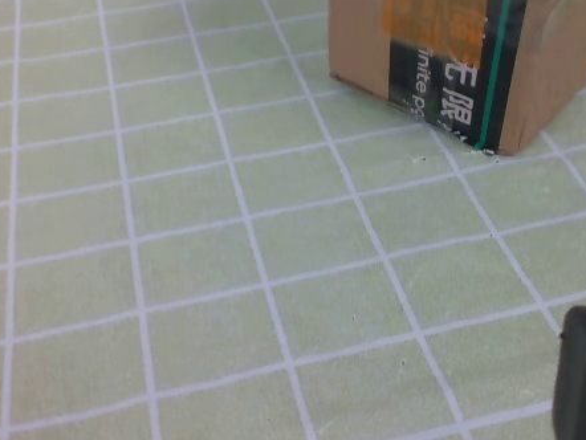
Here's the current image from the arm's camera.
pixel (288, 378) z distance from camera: 280 millimeters.
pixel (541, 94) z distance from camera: 347 millimeters.
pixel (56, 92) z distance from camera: 420 millimeters.
